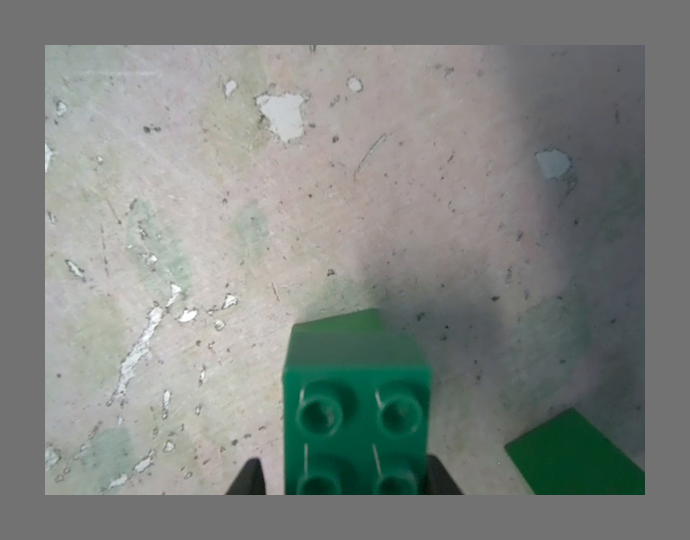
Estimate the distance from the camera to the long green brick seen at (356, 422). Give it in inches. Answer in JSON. {"result_in": 3.1}
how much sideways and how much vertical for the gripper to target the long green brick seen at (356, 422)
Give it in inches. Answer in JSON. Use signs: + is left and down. {"left_in": -0.2, "down_in": -0.9}
